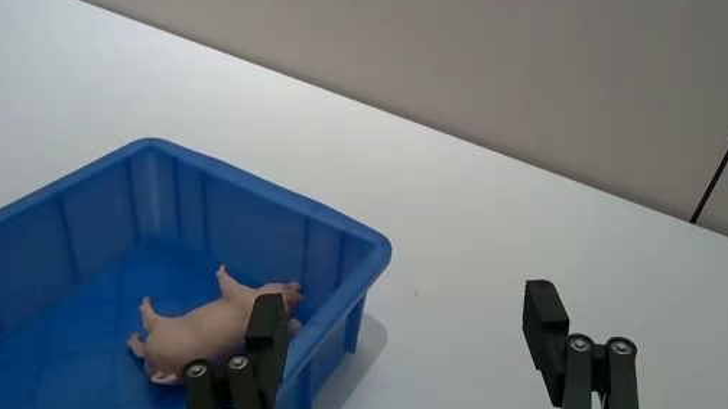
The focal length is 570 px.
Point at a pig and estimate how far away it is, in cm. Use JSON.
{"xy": [210, 331], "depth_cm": 29.4}
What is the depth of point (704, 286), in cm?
41.7
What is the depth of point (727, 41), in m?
0.436
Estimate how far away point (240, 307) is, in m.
0.308
